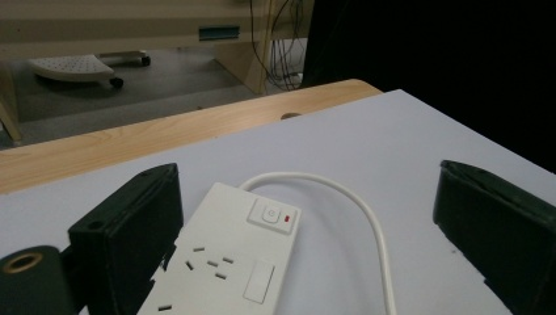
(1) the switch @ <274, 215> or the strip @ <223, 261> nearer to camera
[a] the switch
[b] the strip
Solution: [b]
(2) What's the camera's distance to the spot at pixel <437, 292>?
[a] 61 centimetres
[b] 38 centimetres
[c] 24 centimetres
[d] 97 centimetres
Solution: [c]
(3) For the spot at pixel <74, 49> and the spot at pixel <236, 290>, whose distance to the camera is larger?
[a] the spot at pixel <236, 290>
[b] the spot at pixel <74, 49>
Solution: [b]
(4) Along the viewing direction, how far away is the spot at pixel <245, 75>?
[a] 177 centimetres
[b] 316 centimetres
[c] 563 centimetres
Solution: [a]
(5) How far back from the lens is the spot at pixel <294, 30>?
[a] 517 centimetres
[b] 89 centimetres
[c] 159 centimetres
[d] 287 centimetres
Solution: [c]
(6) Which sits further from the lens, the spot at pixel <272, 210> or the spot at pixel <489, 265>?
[a] the spot at pixel <272, 210>
[b] the spot at pixel <489, 265>
Solution: [a]
